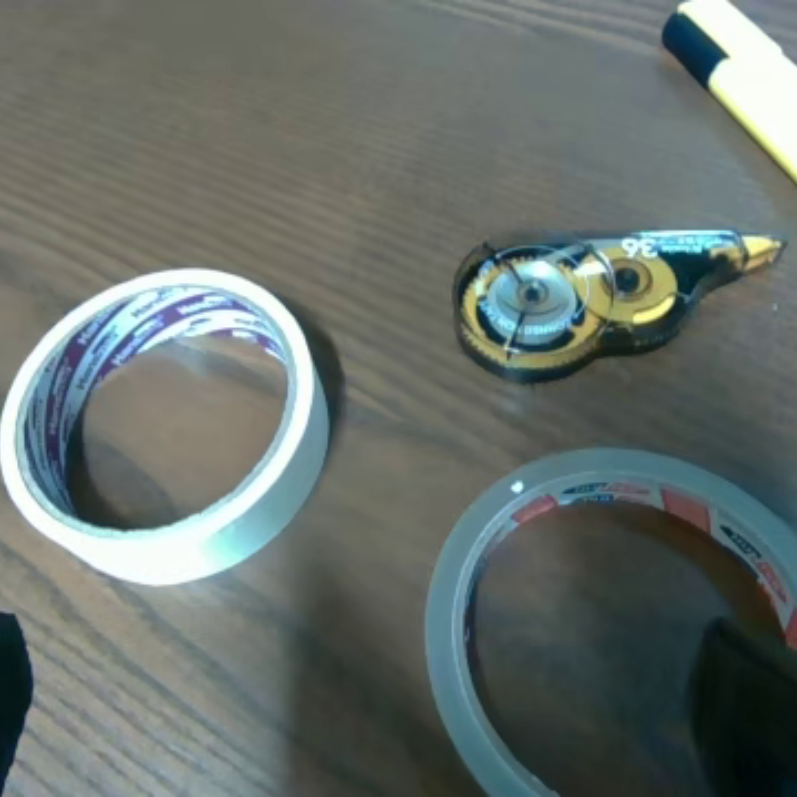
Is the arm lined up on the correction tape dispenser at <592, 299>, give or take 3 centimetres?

Nope.

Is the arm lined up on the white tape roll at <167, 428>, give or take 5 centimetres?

Nope.

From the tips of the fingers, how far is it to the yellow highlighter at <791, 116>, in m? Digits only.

0.236

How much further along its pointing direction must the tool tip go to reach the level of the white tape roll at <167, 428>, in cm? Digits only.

12.4

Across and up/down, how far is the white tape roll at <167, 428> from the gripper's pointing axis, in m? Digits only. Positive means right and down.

-0.057, 0.033

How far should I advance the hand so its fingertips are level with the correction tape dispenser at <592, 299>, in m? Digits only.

0.130

